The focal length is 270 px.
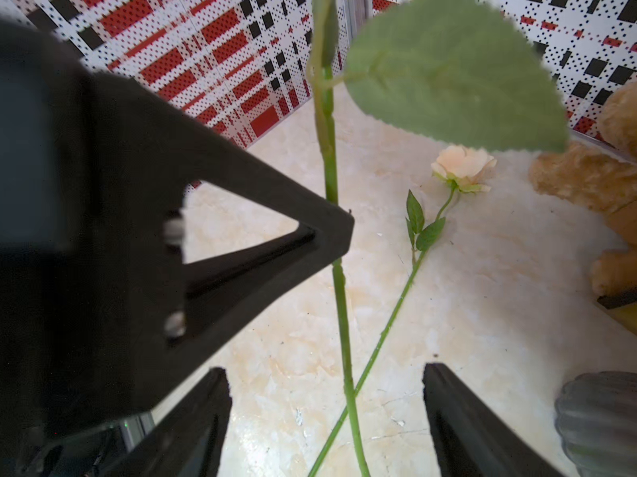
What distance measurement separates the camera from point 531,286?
327 mm

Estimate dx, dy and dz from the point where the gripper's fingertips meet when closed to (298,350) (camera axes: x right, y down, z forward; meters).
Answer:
(-0.029, 0.090, 0.263)

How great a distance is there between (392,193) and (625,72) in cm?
33.6

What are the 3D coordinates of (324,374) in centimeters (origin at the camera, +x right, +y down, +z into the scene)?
(0.8, 16.0, 34.0)

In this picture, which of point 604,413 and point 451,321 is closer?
point 604,413

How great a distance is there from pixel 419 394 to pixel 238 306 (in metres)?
0.31

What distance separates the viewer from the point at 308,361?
13.81 inches

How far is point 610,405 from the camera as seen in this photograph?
213mm

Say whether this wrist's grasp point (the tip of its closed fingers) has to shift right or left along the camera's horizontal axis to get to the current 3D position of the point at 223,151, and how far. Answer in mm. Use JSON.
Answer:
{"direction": "left", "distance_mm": 23}

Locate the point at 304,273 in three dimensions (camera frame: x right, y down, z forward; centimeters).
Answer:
(-0.5, 1.2, 9.8)

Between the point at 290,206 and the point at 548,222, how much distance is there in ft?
1.39

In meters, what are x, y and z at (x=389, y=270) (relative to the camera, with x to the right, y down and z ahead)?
(0.101, 0.042, 0.377)

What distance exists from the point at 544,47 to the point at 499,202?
241 mm

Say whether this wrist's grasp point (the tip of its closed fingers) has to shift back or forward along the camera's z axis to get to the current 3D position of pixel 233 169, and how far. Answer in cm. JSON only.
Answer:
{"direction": "back", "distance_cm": 3.4}

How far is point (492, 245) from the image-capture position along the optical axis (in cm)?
35.9

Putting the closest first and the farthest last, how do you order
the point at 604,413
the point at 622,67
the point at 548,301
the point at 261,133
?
the point at 604,413 → the point at 548,301 → the point at 622,67 → the point at 261,133

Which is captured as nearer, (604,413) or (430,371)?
(430,371)

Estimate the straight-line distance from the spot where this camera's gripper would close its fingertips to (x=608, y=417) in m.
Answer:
0.27

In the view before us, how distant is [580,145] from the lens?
0.29 m

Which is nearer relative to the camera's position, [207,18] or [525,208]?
[525,208]

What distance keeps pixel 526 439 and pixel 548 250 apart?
209 millimetres

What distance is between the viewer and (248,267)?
0.09 metres

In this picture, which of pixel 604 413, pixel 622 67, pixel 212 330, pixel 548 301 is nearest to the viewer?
pixel 212 330

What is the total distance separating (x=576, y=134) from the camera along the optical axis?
1.375 ft

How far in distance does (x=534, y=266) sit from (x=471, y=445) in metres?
0.36

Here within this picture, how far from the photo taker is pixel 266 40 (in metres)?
0.52

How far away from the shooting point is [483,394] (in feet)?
0.96
